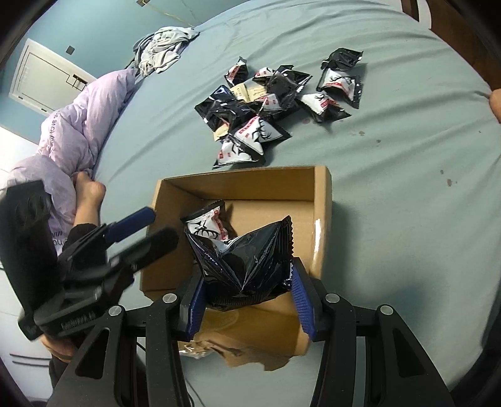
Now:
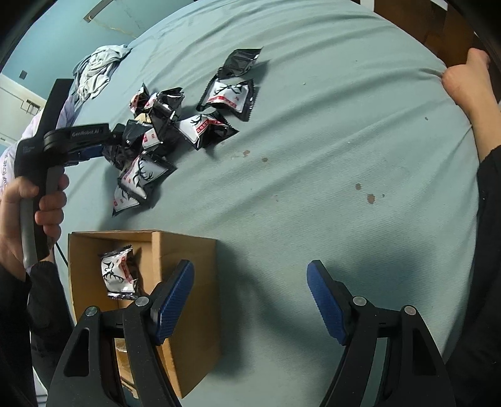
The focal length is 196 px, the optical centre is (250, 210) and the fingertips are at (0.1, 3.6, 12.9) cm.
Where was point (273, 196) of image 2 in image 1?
[384, 170]
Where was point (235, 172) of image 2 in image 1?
[353, 147]
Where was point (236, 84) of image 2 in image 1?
[344, 76]
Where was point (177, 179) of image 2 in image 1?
[292, 145]
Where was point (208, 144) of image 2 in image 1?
[325, 120]
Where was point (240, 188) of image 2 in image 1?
[358, 160]
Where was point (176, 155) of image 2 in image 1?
[288, 126]
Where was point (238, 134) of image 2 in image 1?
[352, 117]
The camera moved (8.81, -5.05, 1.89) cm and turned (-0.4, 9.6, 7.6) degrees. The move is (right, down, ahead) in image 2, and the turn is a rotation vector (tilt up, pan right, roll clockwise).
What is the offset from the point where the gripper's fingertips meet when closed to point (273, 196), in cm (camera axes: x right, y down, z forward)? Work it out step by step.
Same point in image 1: (384, 170)
Lens distortion: too large to triangulate
Depth ≈ 17.5 cm
Right of the camera = (x − centre x) × depth / focal length = (273 − 250) × 17.5 / 196 = 2.1 cm
Down from the camera = (y − centre y) × depth / focal length = (196 − 210) × 17.5 / 196 = -1.2 cm
Offset = (right, down, depth) − fingertips = (2.1, -1.2, 17.5) − (0.1, 3.6, 12.9) = (2.0, -4.8, 4.6) cm
Would closing now pinch that exact spot? no
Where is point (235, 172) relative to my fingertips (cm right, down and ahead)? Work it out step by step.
Same point in image 1: (353, 147)
Lens distortion: too large to triangulate
Depth ≈ 19.1 cm
Right of the camera = (x − centre x) × depth / focal length = (235 − 250) × 19.1 / 196 = -1.5 cm
Down from the camera = (y − centre y) × depth / focal length = (172 − 210) × 19.1 / 196 = -3.7 cm
Offset = (right, down, depth) − fingertips = (-1.5, -3.7, 19.1) − (0.1, 3.6, 12.9) = (-1.6, -7.3, 6.2) cm
Would closing now pinch that exact spot? no
